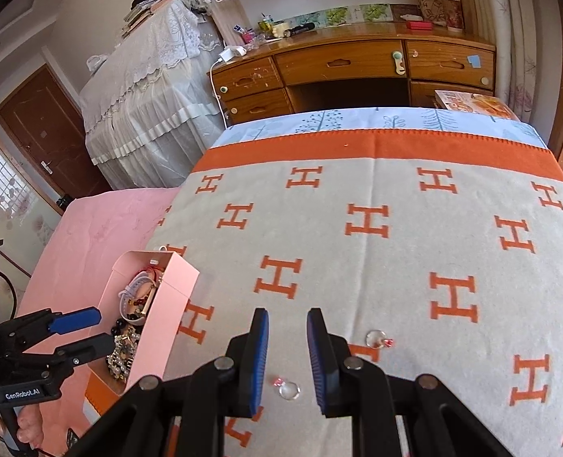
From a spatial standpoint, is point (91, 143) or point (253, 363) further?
point (91, 143)

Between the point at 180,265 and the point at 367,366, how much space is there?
0.793 ft

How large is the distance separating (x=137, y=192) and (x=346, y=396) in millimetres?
987

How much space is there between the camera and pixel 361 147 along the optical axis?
0.332 m

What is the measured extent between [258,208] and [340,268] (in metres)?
0.143

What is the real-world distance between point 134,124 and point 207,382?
1.612m

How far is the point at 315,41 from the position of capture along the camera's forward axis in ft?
2.335

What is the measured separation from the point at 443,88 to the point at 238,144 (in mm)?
753

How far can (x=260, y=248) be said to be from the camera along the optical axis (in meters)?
0.282

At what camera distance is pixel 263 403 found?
0.174m

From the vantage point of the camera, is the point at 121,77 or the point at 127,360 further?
the point at 121,77

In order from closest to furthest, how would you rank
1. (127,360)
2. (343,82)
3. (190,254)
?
(127,360), (190,254), (343,82)

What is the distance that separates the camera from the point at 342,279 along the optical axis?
8.80 inches

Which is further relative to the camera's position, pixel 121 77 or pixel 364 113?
pixel 121 77

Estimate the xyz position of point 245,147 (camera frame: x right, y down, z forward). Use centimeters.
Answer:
(-6.8, -15.3, 44.5)

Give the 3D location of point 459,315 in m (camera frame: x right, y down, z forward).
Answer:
(0.150, 0.070, 0.161)

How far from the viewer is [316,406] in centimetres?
16.0

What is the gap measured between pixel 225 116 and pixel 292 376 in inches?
48.90

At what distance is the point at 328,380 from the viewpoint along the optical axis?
0.068 m

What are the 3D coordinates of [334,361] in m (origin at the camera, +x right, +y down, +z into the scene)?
(0.019, 0.046, 0.076)

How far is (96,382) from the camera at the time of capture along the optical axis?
23.8 cm

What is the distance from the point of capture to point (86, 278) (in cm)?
66.1

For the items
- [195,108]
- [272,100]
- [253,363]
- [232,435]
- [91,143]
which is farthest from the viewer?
[91,143]
